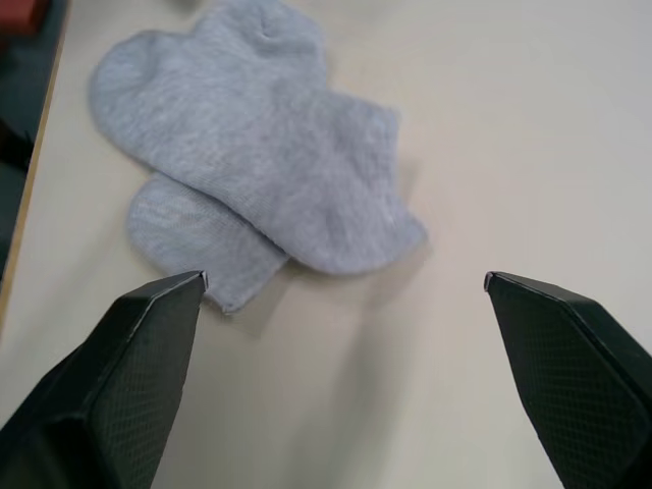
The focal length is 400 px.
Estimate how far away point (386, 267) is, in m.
0.157
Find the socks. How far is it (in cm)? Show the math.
Location: (255, 172)
Endpoints: (148, 182), (382, 108)
Apparent span = √((382 - 148)² + (182 - 108)²) = 245 px
Actual span ≈ 11.4 cm
Depth = focal length · actual span / apparent span = 400 · 11.4 / 245 = 18.6 cm
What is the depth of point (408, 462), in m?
0.126
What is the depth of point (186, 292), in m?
0.092
